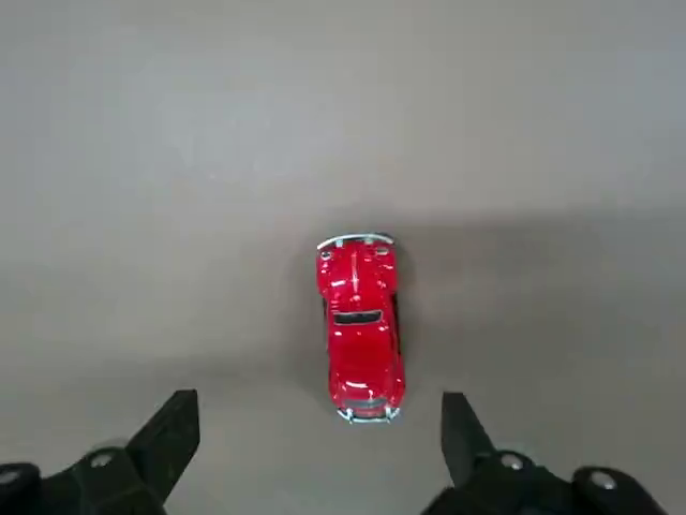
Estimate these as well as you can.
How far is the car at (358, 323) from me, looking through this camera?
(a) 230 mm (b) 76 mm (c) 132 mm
(a) 230 mm

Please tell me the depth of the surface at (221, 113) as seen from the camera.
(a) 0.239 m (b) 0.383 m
(a) 0.239 m

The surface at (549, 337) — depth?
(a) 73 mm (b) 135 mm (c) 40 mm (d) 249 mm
(d) 249 mm

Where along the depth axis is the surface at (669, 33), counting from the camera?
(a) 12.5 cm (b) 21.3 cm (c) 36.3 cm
(b) 21.3 cm

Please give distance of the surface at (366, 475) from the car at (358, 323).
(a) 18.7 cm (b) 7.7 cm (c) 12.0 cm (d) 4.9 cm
(c) 12.0 cm

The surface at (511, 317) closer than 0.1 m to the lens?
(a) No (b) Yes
(a) No

